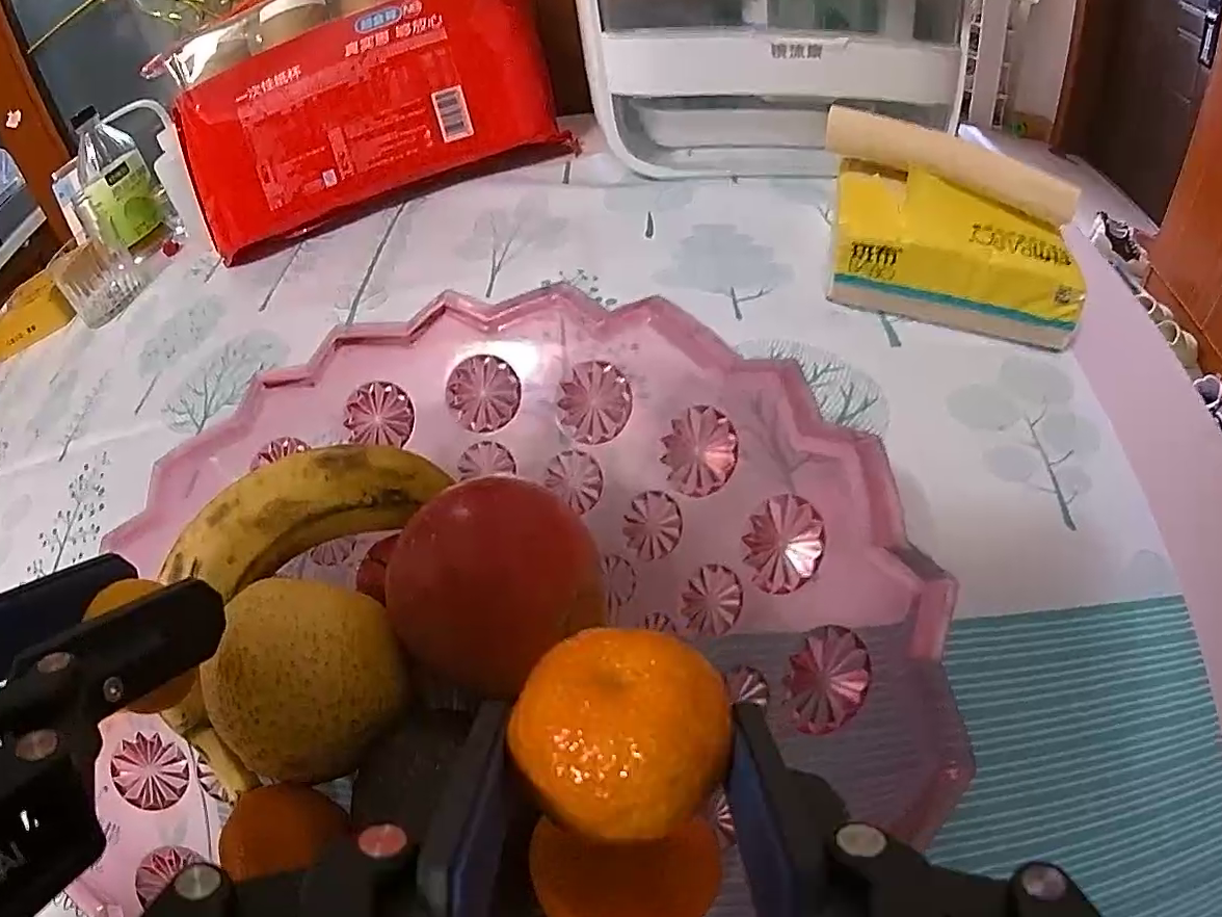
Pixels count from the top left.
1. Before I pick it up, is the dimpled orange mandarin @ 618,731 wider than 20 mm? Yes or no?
yes
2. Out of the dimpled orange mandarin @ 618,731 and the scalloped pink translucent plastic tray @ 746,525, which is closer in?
the dimpled orange mandarin
